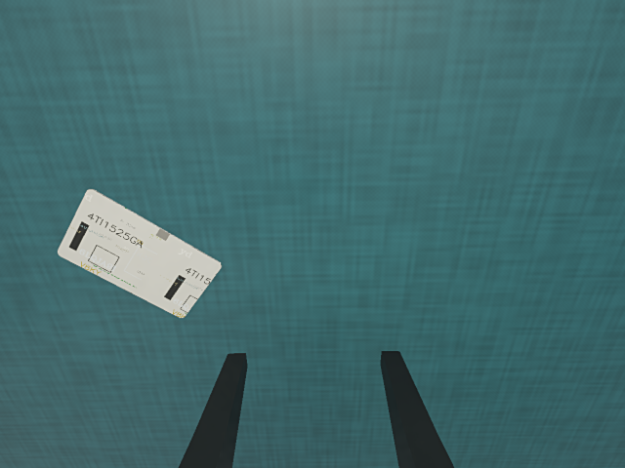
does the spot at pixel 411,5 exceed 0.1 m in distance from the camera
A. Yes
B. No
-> A
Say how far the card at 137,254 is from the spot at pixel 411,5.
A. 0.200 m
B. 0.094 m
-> A
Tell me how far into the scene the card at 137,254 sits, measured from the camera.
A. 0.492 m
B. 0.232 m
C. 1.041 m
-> B
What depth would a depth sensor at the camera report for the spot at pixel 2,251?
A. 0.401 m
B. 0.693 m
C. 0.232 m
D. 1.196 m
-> C
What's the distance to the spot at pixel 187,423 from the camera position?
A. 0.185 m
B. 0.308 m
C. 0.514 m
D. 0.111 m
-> B
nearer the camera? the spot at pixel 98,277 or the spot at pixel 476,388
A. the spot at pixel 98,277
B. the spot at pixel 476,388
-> A
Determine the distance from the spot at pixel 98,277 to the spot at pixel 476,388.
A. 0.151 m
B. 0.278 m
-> B
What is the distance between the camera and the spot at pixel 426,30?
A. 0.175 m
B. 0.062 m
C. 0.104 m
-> A
